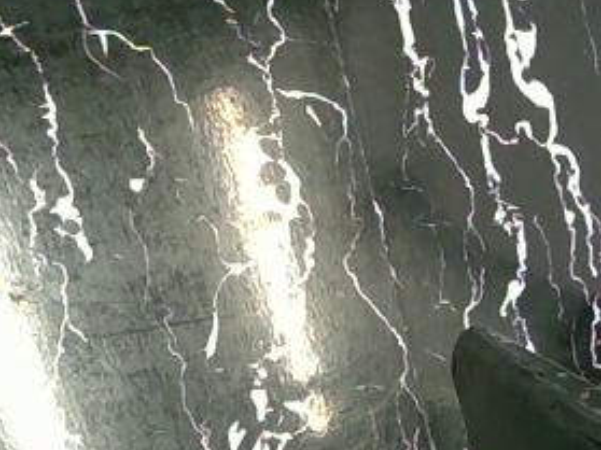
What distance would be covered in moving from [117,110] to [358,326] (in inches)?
6.01

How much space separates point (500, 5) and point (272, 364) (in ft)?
0.72

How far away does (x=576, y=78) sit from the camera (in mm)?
477

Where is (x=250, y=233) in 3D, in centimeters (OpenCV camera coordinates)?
(-2.2, 0.4, 36.4)

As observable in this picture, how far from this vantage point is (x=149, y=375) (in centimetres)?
33.8

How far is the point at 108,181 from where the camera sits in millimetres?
327

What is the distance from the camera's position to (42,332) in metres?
0.31

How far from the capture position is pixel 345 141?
1.282 ft

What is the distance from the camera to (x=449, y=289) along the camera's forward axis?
0.43 meters

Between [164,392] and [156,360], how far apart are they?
0.047ft

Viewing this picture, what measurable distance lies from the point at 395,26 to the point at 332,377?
0.17m

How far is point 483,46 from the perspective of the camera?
437 millimetres

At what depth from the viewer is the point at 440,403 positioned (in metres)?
0.43

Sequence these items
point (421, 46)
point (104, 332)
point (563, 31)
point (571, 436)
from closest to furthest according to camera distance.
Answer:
1. point (571, 436)
2. point (104, 332)
3. point (421, 46)
4. point (563, 31)

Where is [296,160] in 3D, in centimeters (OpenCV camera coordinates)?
(-0.3, -2.9, 37.6)

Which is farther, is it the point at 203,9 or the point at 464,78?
the point at 464,78

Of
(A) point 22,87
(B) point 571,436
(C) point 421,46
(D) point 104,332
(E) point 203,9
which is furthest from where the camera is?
(C) point 421,46

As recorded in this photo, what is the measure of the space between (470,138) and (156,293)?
187mm

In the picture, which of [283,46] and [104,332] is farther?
[283,46]

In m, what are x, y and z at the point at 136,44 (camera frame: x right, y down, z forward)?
(-0.066, -0.072, 0.332)

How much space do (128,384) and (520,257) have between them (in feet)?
0.74

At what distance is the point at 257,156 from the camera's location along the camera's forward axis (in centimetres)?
36.4

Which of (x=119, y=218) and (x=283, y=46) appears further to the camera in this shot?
(x=283, y=46)
